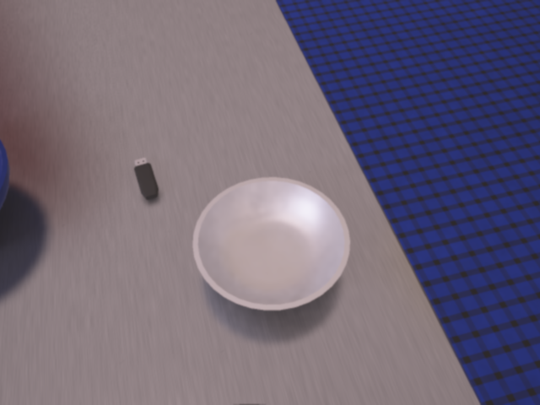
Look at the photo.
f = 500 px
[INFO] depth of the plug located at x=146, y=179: 33.0cm.
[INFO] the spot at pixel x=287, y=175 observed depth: 33.9cm.
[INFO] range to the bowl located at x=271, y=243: 30.1cm.
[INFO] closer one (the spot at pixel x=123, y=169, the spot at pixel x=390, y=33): The spot at pixel x=123, y=169.
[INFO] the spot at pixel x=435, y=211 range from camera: 119.5cm.
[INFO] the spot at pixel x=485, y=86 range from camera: 146.2cm.
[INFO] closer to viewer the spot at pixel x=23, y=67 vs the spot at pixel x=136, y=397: The spot at pixel x=136, y=397.
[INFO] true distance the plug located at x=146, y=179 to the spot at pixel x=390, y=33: 147.6cm.
